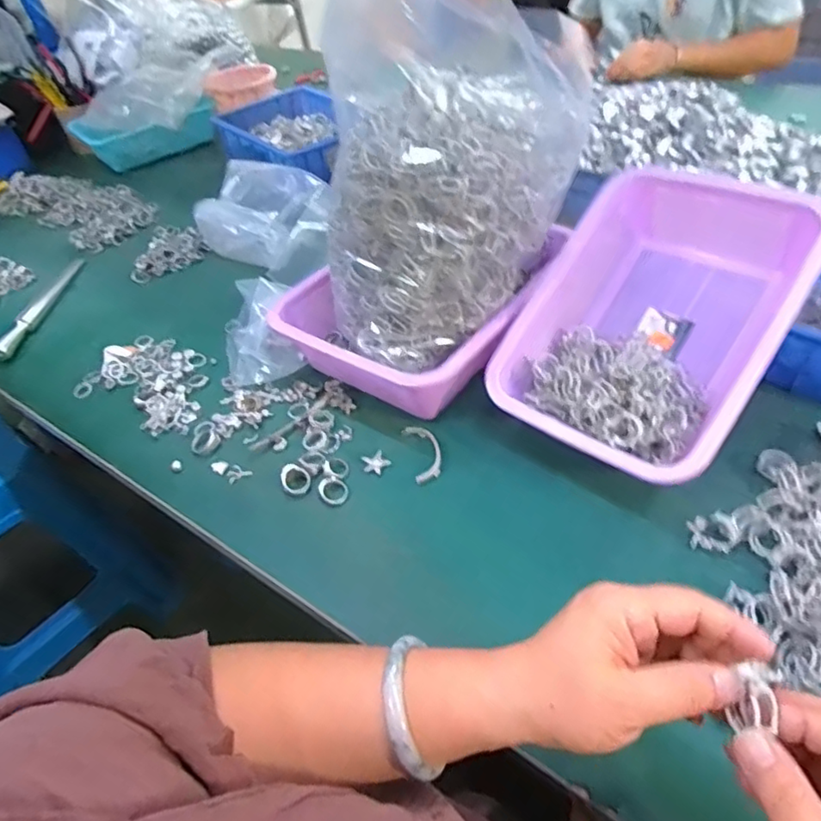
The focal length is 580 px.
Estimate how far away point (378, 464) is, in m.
0.525
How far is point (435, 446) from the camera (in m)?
0.525
